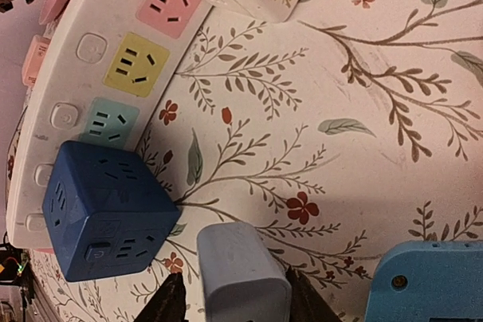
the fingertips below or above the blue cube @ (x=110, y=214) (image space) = below
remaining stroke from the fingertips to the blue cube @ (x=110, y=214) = 0.028m
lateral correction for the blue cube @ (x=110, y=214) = left 0.057m
